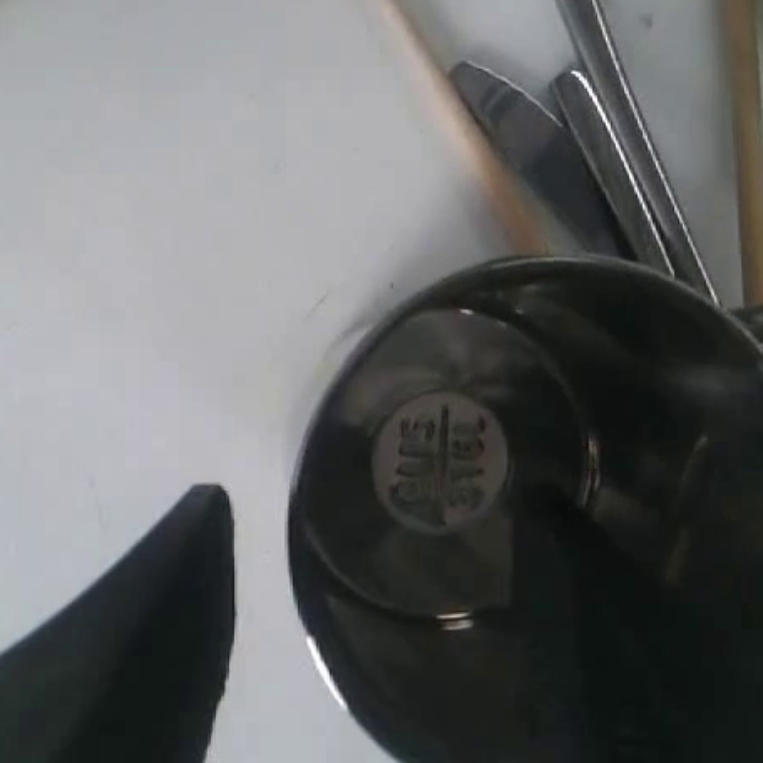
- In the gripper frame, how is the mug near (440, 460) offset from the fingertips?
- Right: 0.7 inches, down: 1.1 inches, forward: 2.9 inches.
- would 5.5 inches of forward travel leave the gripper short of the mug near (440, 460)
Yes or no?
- No.
